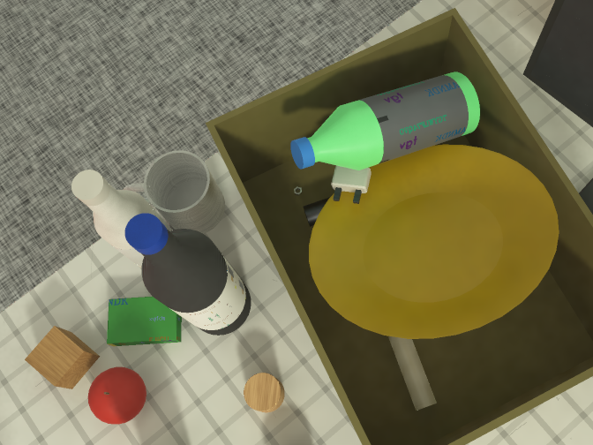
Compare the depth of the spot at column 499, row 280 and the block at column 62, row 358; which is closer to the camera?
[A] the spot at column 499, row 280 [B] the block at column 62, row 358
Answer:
[A]
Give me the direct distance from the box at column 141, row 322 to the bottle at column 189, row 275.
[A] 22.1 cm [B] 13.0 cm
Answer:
[A]
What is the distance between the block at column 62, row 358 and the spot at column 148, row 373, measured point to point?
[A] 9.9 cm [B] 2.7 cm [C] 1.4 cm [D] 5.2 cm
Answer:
[A]
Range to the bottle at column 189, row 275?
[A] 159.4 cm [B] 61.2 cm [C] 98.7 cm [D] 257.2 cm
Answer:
[B]
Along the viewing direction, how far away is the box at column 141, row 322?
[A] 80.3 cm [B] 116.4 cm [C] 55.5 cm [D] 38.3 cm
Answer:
[A]
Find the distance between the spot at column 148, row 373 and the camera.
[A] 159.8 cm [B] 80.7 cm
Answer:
[B]
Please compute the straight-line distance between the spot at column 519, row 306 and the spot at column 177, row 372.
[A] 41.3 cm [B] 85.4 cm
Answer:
[A]
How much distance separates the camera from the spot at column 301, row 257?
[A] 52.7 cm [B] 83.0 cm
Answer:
[B]
